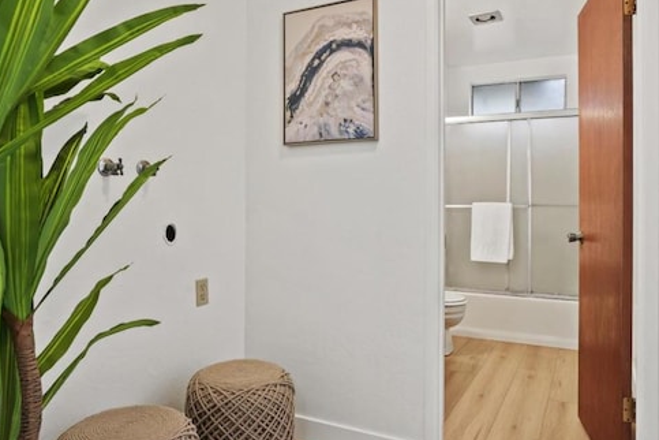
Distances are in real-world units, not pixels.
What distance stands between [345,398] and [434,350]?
1.57 ft

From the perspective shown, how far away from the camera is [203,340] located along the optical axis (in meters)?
2.13

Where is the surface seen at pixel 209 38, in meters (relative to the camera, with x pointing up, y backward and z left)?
(0.80, -2.13, 0.53)

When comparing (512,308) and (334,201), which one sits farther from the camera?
(512,308)

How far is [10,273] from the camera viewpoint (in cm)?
85

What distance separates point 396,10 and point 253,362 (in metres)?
1.57

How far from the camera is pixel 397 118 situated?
6.54 ft

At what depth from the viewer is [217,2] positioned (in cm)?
218

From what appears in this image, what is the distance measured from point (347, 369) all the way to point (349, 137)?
1029mm

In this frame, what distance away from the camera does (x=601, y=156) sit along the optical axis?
6.56 ft

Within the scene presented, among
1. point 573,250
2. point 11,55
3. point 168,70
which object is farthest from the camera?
point 573,250

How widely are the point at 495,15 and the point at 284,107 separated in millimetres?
1904

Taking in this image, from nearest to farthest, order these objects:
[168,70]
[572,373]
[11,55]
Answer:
[11,55] → [168,70] → [572,373]

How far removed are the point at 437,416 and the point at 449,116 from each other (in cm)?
306

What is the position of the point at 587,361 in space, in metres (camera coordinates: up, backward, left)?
(-0.66, -2.17, -1.20)

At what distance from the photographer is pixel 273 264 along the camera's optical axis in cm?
231

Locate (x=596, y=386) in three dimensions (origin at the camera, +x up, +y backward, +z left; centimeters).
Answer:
(-72, -203, -117)

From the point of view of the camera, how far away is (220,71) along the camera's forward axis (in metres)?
2.19

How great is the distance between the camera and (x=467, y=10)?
10.4 feet

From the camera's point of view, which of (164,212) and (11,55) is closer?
(11,55)

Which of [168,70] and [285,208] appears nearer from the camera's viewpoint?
[168,70]

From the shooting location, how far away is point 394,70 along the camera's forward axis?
6.54 feet

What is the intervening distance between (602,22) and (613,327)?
50.2 inches
